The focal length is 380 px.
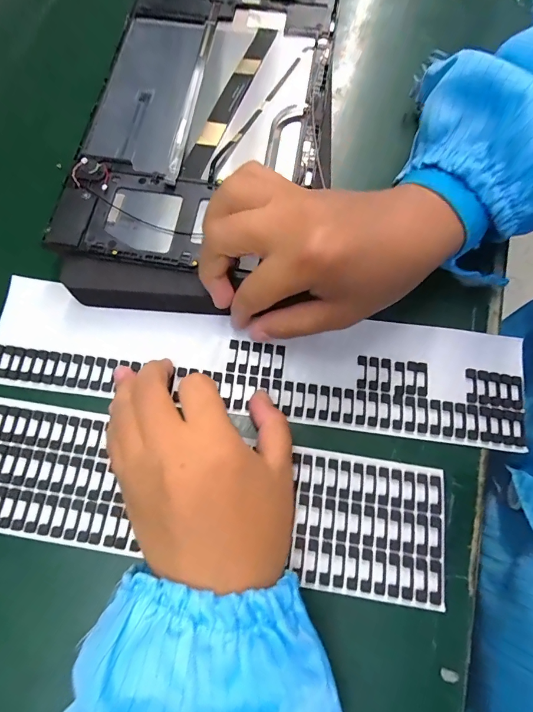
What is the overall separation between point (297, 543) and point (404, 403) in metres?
0.097

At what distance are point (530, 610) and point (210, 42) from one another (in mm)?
378

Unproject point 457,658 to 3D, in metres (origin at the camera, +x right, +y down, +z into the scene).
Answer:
(0.093, 0.147, 0.186)

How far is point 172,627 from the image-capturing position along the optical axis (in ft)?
0.462

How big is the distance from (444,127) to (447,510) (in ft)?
0.646

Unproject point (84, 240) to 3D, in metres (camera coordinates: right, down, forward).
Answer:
(-0.105, -0.066, 0.219)

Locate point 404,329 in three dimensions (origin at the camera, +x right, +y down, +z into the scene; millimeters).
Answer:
(84, -16, 235)

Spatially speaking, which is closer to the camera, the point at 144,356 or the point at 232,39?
the point at 144,356

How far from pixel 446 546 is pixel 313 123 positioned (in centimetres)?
26.1

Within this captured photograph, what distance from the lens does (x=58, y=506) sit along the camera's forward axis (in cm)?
19.8

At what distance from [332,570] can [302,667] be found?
60mm

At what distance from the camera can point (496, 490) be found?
0.230m

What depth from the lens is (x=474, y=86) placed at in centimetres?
18.4

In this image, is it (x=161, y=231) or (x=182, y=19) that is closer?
(x=161, y=231)

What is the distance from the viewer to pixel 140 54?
0.269 meters

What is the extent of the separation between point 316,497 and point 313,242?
0.430ft

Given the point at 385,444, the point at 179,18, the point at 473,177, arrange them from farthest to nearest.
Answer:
1. the point at 179,18
2. the point at 385,444
3. the point at 473,177

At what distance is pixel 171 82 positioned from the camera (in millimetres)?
260

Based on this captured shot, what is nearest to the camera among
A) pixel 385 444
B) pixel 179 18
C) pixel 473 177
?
pixel 473 177

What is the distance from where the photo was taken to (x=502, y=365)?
23.0 centimetres

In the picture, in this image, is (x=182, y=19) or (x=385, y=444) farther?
(x=182, y=19)

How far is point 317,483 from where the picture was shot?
207 mm

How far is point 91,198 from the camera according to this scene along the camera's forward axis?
226mm
